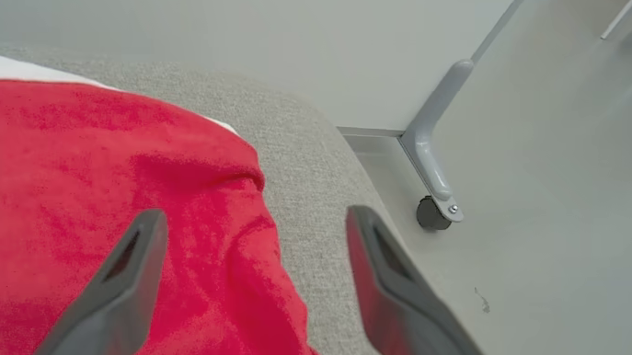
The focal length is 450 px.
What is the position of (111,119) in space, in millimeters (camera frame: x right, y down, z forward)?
(-74, -22, 157)

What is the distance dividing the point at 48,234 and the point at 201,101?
0.560 ft

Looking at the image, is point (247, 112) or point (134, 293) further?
point (247, 112)

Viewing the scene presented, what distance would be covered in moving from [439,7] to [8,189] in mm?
647

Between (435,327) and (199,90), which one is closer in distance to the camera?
(435,327)

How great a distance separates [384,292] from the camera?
0.288ft

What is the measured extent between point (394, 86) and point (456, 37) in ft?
0.368

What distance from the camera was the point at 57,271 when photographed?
0.388 feet

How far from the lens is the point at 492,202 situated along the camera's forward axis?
1.167m

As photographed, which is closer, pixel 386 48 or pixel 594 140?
pixel 386 48

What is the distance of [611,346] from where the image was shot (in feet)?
3.311

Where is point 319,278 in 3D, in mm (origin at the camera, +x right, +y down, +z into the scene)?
(2, 49, 220)

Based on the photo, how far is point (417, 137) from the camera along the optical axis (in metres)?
0.905

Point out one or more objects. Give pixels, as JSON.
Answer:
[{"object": "wheeled frame leg", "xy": [432, 169]}]

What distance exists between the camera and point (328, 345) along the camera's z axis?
7.72 inches

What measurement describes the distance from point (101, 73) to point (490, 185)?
1109 mm

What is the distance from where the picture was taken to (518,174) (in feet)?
4.276

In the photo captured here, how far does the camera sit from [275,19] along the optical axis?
586 millimetres
